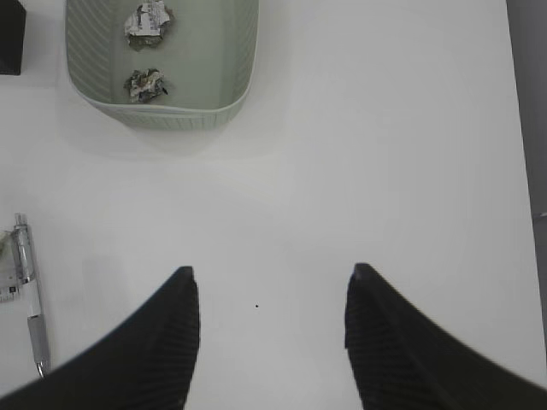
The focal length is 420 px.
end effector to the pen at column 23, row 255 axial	9.2 inches.
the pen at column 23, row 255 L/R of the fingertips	Left.
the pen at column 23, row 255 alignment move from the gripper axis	Left 8.8 inches, down 5.6 inches.
